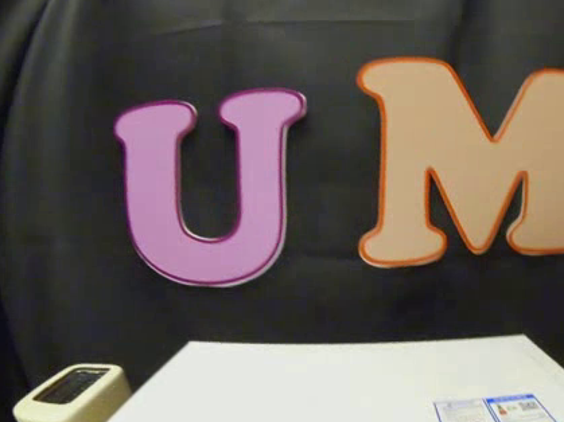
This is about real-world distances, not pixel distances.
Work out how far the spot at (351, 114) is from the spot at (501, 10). 28.8 centimetres
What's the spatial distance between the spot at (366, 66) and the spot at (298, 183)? 19.9 centimetres
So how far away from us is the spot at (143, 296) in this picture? 63.4 centimetres
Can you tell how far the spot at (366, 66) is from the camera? 55.3 centimetres
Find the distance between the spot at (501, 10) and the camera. 51.6 centimetres
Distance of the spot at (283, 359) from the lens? 40.5 centimetres
